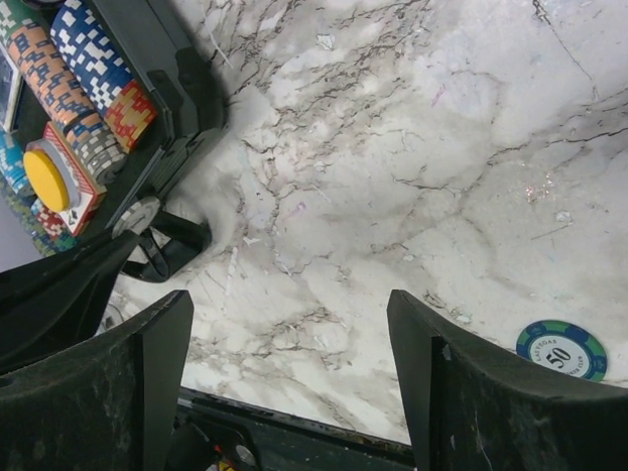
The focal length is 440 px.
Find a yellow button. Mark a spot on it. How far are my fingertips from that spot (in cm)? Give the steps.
Where the fingertips would meet: at (291, 300), depth ~ 14.9 cm
Yellow button: at (41, 170), depth ~ 32.7 cm
Ahead = object depth - fingertip depth = 32.7 - 14.9 = 17.8 cm
Right of the fingertips ~ -19.5 cm
Down from the fingertips ~ -7.4 cm
Straight-line distance = sqrt(ahead**2 + right**2 + down**2) = sqrt(17.8**2 + (-19.5)**2 + (-7.4)**2) = 27.4 cm
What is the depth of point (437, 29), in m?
0.188
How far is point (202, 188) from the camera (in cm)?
34.1
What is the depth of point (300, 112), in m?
0.252
